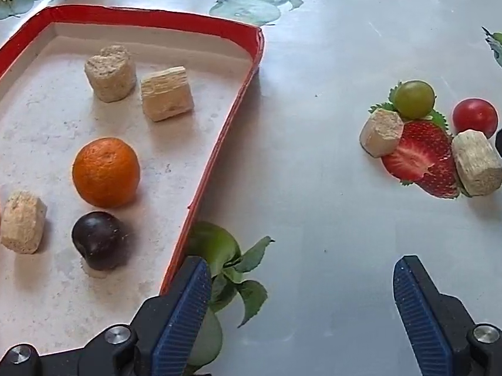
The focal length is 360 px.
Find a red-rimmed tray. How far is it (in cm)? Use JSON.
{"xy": [178, 161], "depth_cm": 19.6}
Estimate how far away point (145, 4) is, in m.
0.288
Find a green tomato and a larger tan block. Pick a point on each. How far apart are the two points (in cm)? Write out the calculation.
Green tomato: pixel (414, 98), depth ≈ 22.6 cm
Larger tan block: pixel (477, 163), depth ≈ 19.6 cm
Difference across the image ≈ 5.2 cm
Depth difference = 22.6 - 19.6 = 3.0 cm
Total distance = sqrt(difference across the image^2 + depth difference^2) = sqrt(5.2^2 + 3.0^2) = 6.0 cm
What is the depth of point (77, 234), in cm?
14.2
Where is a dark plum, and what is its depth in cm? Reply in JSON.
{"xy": [101, 240], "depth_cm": 14.3}
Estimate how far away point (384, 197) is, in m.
0.201
